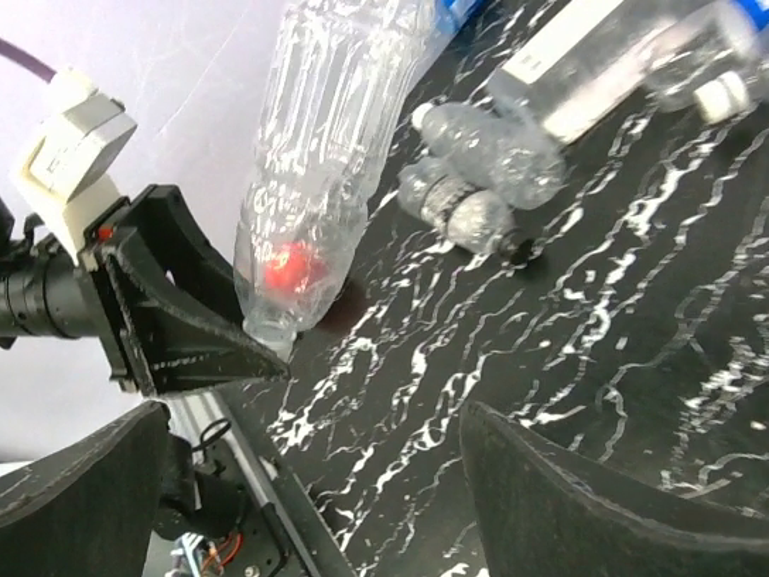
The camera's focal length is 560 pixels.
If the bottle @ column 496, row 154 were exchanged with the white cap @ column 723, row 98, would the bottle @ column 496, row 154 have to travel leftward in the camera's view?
No.
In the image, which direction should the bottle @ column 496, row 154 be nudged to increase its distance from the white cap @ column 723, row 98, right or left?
Left.
